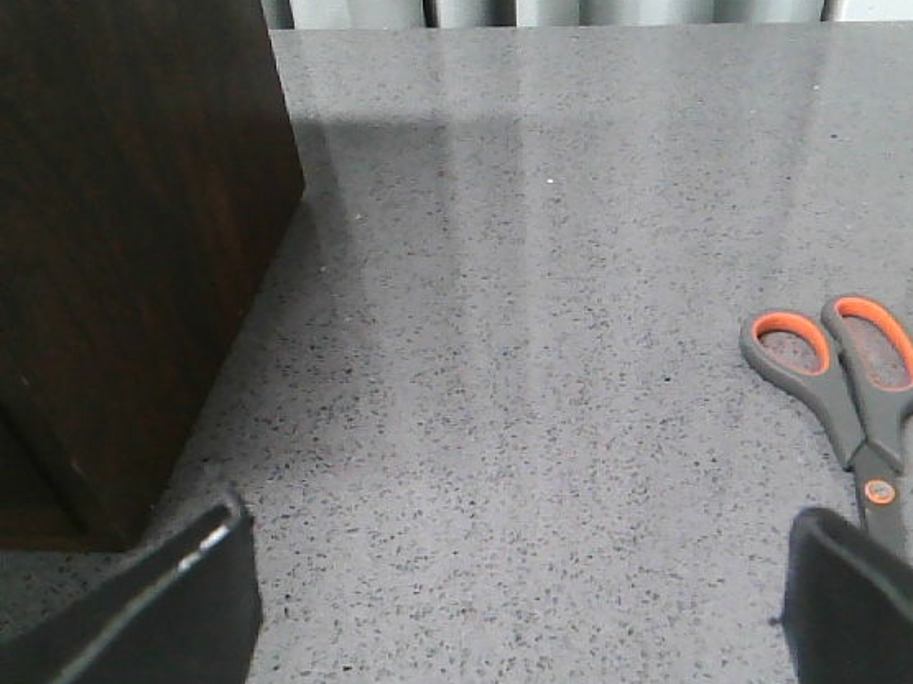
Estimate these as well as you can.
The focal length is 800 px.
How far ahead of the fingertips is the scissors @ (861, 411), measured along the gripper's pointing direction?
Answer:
20.7 cm
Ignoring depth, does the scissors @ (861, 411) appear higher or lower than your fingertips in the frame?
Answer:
Higher
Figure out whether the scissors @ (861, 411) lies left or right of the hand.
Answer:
Right
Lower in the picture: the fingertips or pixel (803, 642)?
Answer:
Pixel (803, 642)
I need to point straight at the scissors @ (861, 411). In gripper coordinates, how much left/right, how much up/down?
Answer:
14.0 cm to the right, then 7.6 cm down
